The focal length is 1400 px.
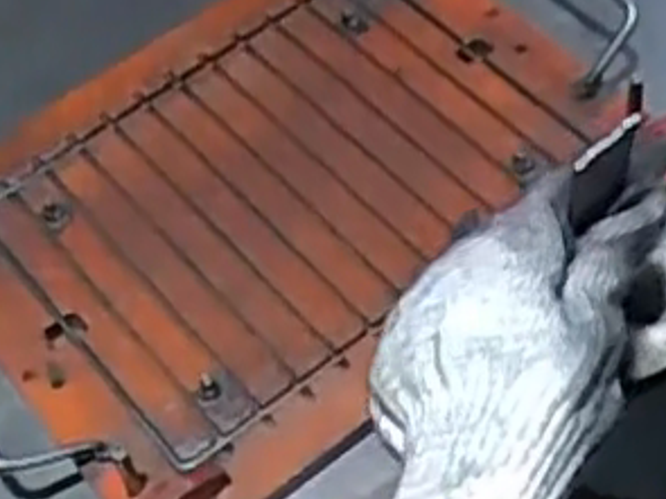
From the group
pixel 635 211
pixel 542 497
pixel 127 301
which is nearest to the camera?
pixel 542 497

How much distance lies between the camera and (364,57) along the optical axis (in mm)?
712

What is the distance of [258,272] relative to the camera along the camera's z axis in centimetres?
63.8

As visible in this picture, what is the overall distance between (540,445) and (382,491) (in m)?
0.18

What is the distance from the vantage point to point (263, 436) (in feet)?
1.92

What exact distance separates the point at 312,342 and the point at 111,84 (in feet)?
0.62

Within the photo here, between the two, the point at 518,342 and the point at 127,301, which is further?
the point at 127,301

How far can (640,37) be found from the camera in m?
0.67

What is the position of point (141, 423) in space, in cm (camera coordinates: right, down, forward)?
(-8.1, 7.3, 59.1)

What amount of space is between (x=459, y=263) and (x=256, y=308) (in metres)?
0.20

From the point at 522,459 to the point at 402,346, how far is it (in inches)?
2.34

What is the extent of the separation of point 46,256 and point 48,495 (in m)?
0.12

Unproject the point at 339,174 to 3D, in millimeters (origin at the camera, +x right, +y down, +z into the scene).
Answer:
(3, -36, 669)

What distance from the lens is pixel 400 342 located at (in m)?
0.45

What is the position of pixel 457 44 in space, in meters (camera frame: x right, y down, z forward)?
(0.061, -0.101, 0.688)

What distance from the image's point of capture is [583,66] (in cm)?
66.7

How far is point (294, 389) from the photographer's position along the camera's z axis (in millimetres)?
594

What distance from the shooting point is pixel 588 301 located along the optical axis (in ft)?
1.45

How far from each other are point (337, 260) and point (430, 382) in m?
0.21

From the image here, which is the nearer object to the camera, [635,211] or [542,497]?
[542,497]

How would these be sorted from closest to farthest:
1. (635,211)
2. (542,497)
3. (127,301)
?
(542,497) → (635,211) → (127,301)

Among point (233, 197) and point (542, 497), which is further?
point (233, 197)

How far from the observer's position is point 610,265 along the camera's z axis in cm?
45.4
